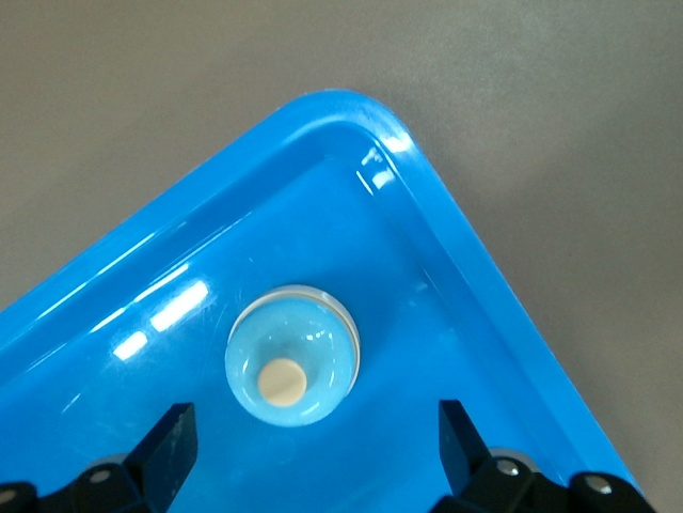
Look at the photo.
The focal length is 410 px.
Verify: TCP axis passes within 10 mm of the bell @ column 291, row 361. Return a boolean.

False

